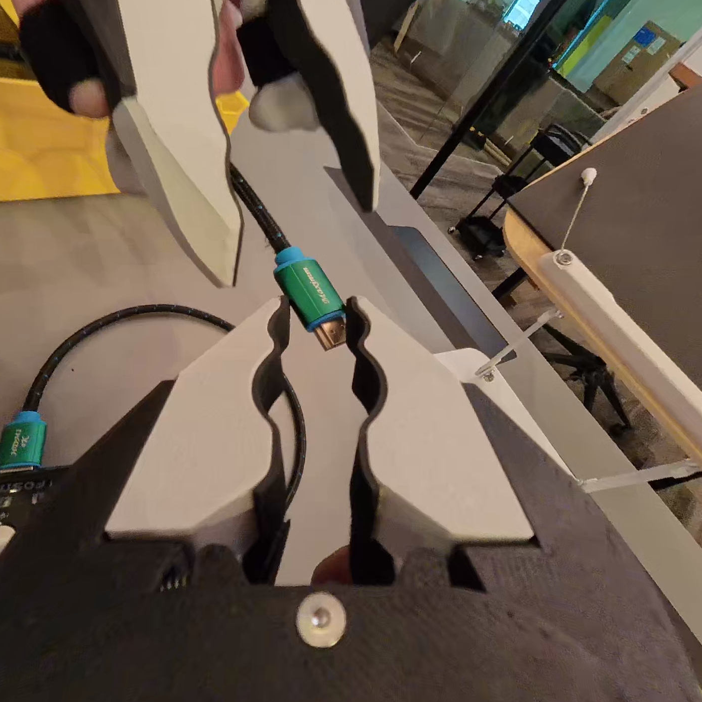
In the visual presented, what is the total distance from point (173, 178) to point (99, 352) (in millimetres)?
210

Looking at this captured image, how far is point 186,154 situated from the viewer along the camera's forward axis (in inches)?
4.17

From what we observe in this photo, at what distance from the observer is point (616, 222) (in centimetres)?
33.4

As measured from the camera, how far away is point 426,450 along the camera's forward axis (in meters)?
0.079

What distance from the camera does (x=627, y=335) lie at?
0.293 meters

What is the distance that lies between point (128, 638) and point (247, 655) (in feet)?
0.047

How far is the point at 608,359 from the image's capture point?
316 millimetres

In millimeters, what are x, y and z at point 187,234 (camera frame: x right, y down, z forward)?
(-50, -35, 115)

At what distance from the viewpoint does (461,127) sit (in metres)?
1.742

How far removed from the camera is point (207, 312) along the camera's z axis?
1.106 ft

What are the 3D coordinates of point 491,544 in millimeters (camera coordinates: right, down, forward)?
(21, 30, 66)

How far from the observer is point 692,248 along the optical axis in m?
0.322

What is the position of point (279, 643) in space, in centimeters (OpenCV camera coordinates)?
(-0.9, 3.4, 4.8)

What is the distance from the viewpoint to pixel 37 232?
0.291m
